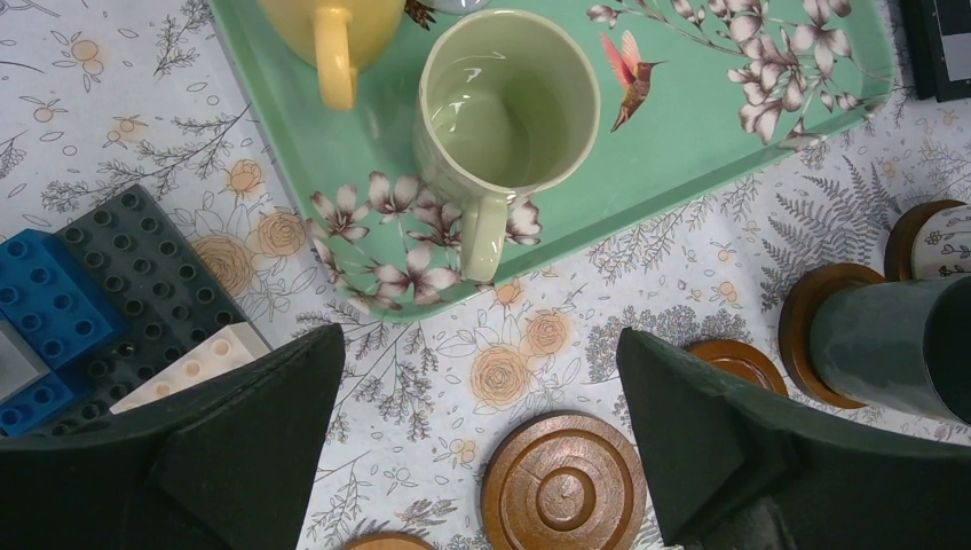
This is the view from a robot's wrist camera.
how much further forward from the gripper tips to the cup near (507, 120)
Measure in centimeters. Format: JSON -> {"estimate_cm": 20.0}
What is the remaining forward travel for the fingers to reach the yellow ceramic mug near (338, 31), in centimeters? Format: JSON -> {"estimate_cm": 13.4}
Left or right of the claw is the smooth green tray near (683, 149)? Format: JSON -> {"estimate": "right"}
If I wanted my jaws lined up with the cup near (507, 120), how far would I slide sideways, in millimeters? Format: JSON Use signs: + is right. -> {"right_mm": 15}
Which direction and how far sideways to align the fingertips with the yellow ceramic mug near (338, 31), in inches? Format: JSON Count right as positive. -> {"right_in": -2.4}
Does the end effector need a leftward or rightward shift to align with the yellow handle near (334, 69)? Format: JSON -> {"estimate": "left"}
